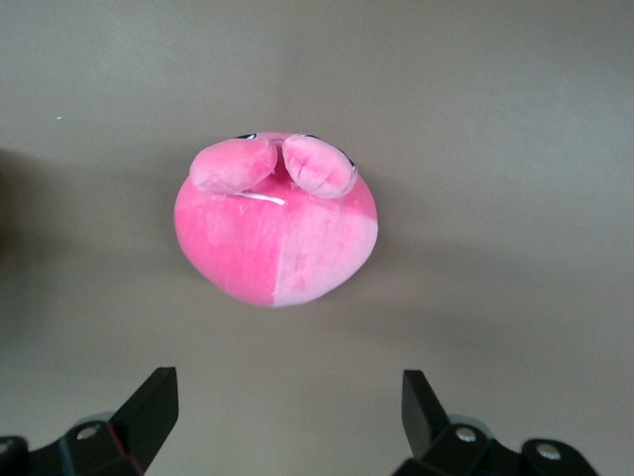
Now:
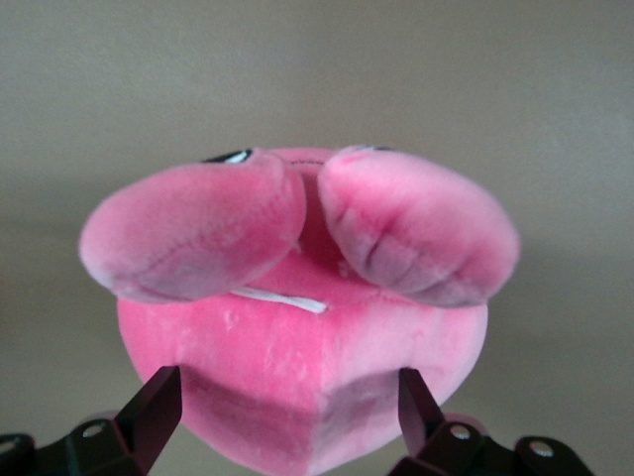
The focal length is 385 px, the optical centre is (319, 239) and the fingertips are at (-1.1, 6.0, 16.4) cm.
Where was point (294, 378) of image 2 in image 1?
[270, 234]
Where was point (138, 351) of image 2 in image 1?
[190, 233]
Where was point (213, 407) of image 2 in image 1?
[232, 257]
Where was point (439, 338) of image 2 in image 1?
[340, 226]
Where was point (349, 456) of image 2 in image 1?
[296, 286]
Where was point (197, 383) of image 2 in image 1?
[223, 245]
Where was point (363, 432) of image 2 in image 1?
[303, 273]
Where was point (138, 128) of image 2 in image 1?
[176, 114]
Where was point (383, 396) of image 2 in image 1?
[312, 253]
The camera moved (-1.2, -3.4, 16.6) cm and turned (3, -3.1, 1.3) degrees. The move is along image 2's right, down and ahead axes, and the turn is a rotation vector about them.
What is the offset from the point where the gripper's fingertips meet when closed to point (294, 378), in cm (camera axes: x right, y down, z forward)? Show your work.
Match in image 1: (270, 234)
Lens distortion: small
Corrected for the turn = (270, 234) rotated by (-3, 3.1, -1.3) degrees = (291, 255)
Parallax in y = 255 - 378 = -123 px
Pixels from centre = 255 - 239 = 16 px
Depth = (focal length × move down - pixels from centre × move ahead) / parallax = (385 × (-3.4) - 16 × 16.6) / (-123) = (-1309 - 265.6) / (-123) = -1574.6 / (-123) = 12.8 cm
Right of the camera = (x - centre x) × depth / focal length = (294 - 319) × 12.8 / 385 = -0.8 cm
Down from the camera = (y - centre y) × depth / focal length = (378 - 239) × 12.8 / 385 = 4.6 cm
Offset = (right, down, depth) - fingertips = (-0.8, 4.6, 12.8) - (-1.1, 6.0, 16.4) = (0.3, -1.4, -3.6) cm
Between the fingers? maybe
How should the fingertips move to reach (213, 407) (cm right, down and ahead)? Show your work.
Match in image 1: (232, 257)
Lens distortion: small
Corrected for the turn = (232, 257) rotated by (-3, 3.1, -1.3) degrees = (254, 279)
Parallax in y = 279 - 407 = -128 px
Pixels from centre = 279 - 239 = 40 px
Depth = (focal length × move down - pixels from centre × move ahead) / parallax = (385 × (-3.4) - 40 × 16.6) / (-128) = (-1309 - 664) / (-128) = -1973 / (-128) = 15.4 cm
Right of the camera = (x - centre x) × depth / focal length = (213 - 319) × 15.4 / 385 = -4.2 cm
Down from the camera = (y - centre y) × depth / focal length = (407 - 239) × 15.4 / 385 = 6.7 cm
Offset = (right, down, depth) - fingertips = (-4.2, 6.7, 15.4) - (-1.1, 6.0, 16.4) = (-3.1, 0.7, -1.0) cm
Between the fingers? maybe
